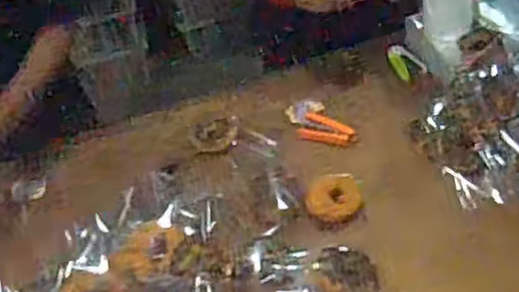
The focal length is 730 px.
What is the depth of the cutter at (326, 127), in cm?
129.6
